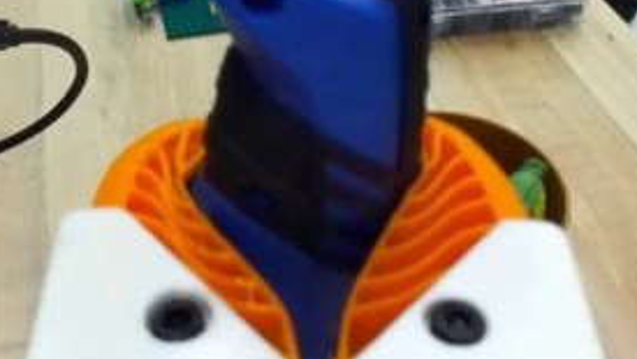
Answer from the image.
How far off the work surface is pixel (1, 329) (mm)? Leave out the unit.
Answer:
0
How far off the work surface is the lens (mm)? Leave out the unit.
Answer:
459
